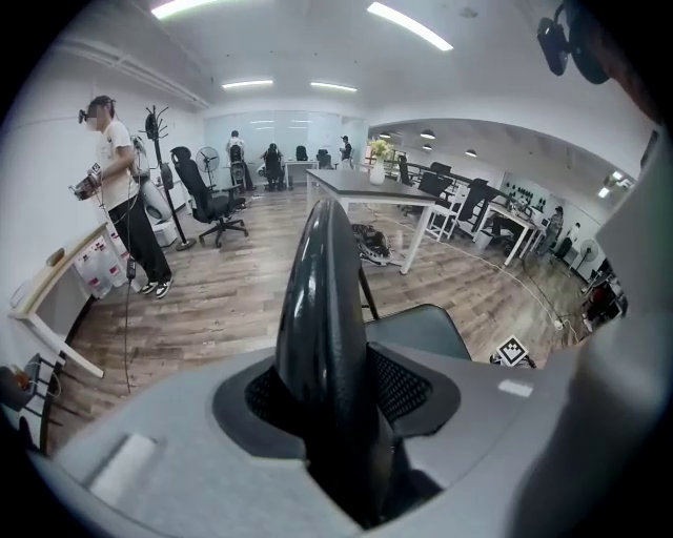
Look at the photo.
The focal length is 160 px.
the surface at <403, 273> depth (from camera) (metres) ... 1.49
the surface at <471, 229>-the surface at <471, 190> closer to camera ... surface at <471, 190>
farther of the surface at <293, 160> and the surface at <352, 198> ... surface at <293, 160>
straight-line distance the surface at <402, 195> to the surface at <471, 229> (metres) ... 2.69
depth order the surface at <402, 195> vs the surface at <297, 220> - farther ... surface at <297, 220>
